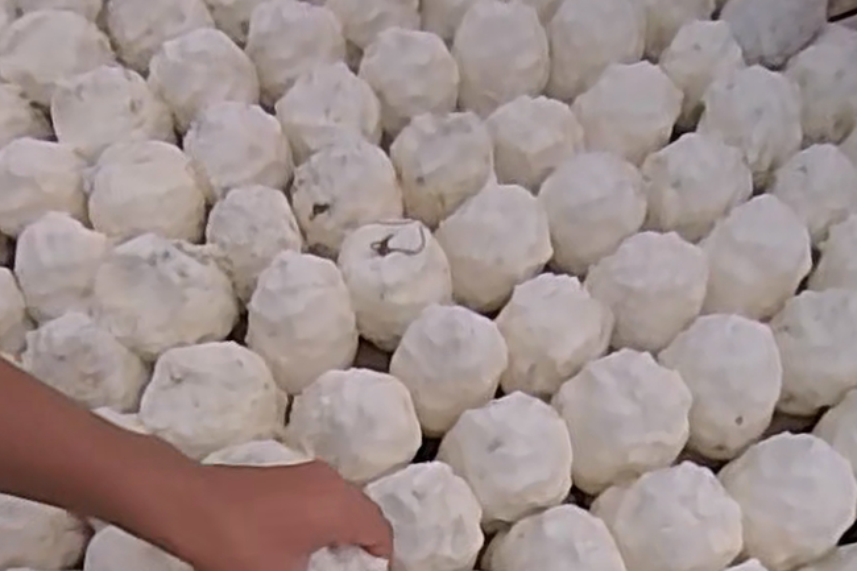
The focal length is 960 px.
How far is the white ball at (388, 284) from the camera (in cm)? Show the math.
Opposite edges: (354, 231), (390, 351)
Physical size ≈ 9.8 cm
Size in the image = √((390 - 354)² + (351 - 231)²) = 125 px
Depth = focal length × physical size / size in the image = 960 × 9.8 / 125 = 75.3 cm
